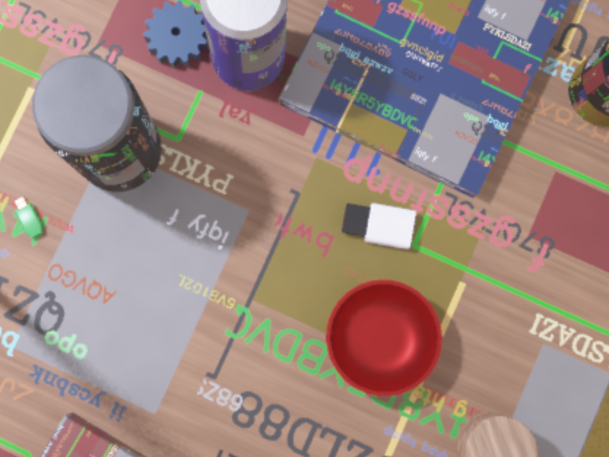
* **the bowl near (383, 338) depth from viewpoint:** 70.0 centimeters
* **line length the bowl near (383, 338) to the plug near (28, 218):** 26.5 centimeters
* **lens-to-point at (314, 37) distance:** 70.9 centimeters
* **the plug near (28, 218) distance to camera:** 69.7 centimeters
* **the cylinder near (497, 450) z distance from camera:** 66.1 centimeters
